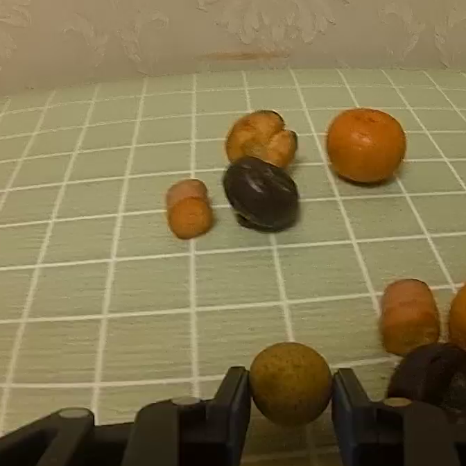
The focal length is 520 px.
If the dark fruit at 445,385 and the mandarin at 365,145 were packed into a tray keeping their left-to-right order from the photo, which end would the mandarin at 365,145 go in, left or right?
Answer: left
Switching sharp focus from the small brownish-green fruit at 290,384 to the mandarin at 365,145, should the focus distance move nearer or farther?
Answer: farther
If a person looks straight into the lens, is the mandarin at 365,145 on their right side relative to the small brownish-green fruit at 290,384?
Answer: no
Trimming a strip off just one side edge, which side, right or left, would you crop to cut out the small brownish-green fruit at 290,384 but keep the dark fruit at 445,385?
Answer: left
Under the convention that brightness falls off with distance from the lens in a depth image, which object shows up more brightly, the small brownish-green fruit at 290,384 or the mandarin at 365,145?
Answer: the small brownish-green fruit
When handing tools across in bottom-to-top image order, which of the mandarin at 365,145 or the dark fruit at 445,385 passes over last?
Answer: the mandarin
